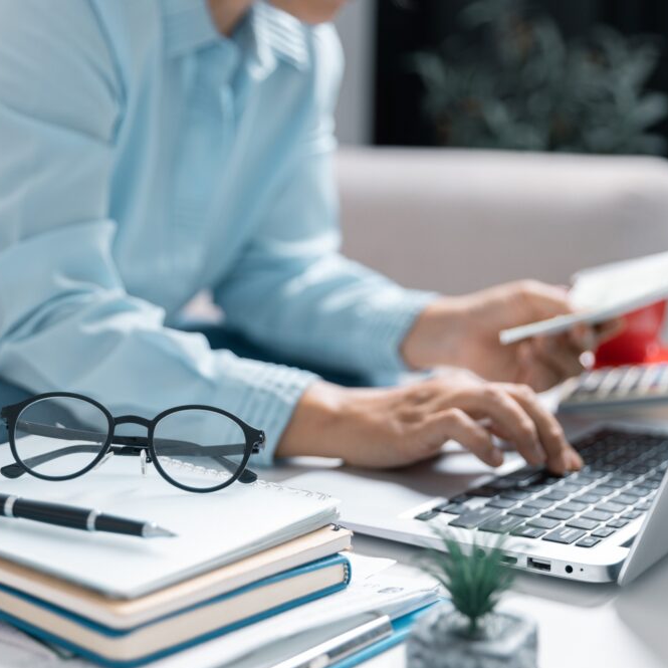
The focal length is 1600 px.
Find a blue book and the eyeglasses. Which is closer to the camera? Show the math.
Blue book: pixel (100, 633), depth ≈ 70.5 cm
Eyeglasses: pixel (104, 434), depth ≈ 85.7 cm
Depths: 70.5 < 85.7
Answer: blue book
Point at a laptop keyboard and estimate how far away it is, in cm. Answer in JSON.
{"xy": [570, 495], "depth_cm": 100.8}
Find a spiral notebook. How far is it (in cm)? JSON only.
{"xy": [104, 491], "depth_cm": 82.4}
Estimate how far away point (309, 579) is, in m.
0.789
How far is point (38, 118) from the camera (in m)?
1.164
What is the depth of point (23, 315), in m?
1.141
